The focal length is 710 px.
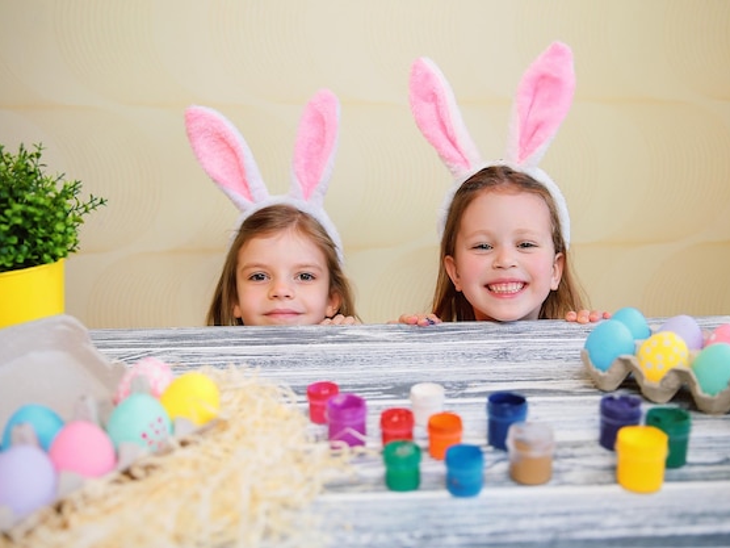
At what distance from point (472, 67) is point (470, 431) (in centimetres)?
124

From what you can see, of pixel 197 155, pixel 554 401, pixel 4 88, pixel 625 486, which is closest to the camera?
pixel 625 486

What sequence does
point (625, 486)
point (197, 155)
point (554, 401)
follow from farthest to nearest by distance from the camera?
point (197, 155) → point (554, 401) → point (625, 486)

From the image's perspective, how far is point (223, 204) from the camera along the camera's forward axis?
186cm

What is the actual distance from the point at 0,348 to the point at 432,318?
691mm

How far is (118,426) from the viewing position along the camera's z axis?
28.1 inches

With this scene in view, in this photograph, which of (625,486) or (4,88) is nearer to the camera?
(625,486)

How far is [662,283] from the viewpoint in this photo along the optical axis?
1.97 meters

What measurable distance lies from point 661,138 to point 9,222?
156 centimetres

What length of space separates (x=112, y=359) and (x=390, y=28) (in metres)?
1.12

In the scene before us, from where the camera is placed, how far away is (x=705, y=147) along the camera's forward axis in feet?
6.19

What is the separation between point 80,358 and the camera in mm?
890

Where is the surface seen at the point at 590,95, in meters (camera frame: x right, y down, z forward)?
(0.58, -0.46, 1.84)

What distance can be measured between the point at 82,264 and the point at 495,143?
1.12 meters

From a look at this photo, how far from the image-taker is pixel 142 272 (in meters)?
1.89

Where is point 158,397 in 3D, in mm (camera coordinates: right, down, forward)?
(-236, 141, 820)

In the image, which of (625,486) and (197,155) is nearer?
(625,486)

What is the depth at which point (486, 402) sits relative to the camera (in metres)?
0.87

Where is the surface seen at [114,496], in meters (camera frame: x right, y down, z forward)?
(-0.22, 0.20, 0.64)

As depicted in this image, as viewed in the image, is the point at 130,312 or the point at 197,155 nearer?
the point at 197,155

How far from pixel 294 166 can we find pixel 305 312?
0.30 metres

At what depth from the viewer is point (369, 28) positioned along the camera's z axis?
5.86 ft

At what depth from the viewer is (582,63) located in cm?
182
